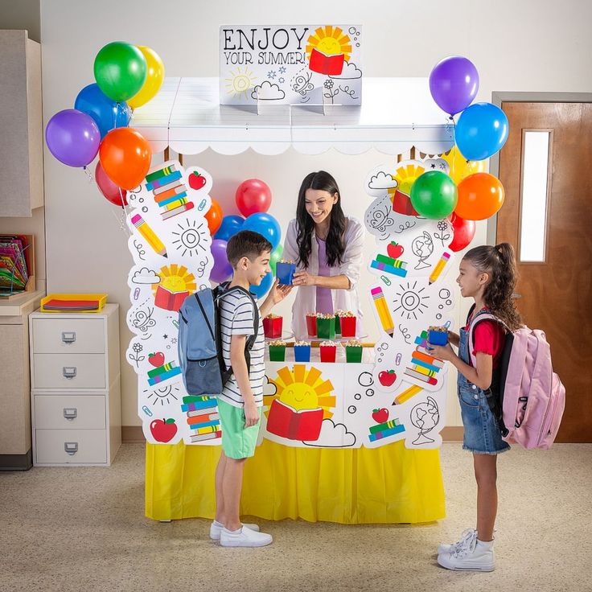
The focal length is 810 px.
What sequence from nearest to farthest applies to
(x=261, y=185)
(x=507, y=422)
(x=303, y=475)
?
(x=507, y=422) < (x=303, y=475) < (x=261, y=185)

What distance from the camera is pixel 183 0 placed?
4.47m

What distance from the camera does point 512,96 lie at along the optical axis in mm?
4586

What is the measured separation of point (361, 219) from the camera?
4.69 metres

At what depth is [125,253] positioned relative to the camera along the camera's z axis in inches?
183

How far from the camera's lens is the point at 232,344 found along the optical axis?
3189 millimetres

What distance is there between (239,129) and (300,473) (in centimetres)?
156

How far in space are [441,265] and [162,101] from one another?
1.45 metres

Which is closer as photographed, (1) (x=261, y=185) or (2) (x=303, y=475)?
(2) (x=303, y=475)

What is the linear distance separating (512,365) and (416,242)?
2.45 ft

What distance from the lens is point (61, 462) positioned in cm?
442

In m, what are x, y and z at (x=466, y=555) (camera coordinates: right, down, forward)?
(0.70, 1.06, 3.30)

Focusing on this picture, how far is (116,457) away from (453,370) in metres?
2.01

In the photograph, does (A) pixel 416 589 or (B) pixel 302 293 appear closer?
(A) pixel 416 589

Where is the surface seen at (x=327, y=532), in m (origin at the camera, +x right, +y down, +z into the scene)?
(0.14, 1.06, 3.63)

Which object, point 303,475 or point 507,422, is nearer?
point 507,422

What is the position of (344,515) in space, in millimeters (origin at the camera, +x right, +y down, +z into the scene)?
(224, 1007, 3703)

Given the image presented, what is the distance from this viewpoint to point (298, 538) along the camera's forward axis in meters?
3.56

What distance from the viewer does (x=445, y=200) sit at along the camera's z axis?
3.24 m

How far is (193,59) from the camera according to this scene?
4.50 metres

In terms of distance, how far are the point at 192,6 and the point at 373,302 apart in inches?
82.7

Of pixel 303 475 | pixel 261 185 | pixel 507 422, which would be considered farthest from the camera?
pixel 261 185

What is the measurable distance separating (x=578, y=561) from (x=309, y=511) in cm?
118
